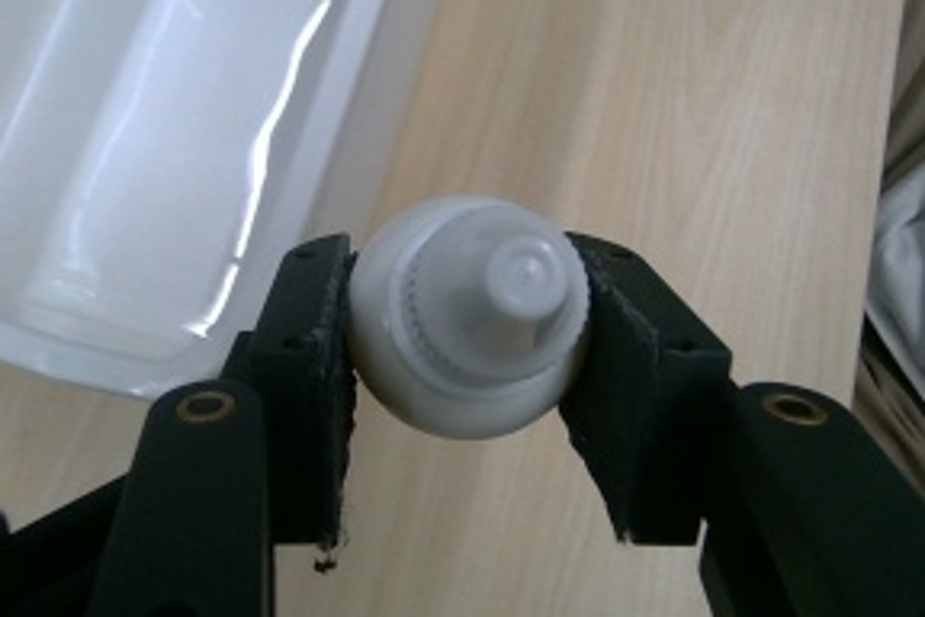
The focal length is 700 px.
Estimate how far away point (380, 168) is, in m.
0.261
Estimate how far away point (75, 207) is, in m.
0.280
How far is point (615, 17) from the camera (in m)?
0.285
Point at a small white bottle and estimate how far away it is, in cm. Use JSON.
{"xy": [470, 313], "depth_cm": 7.8}
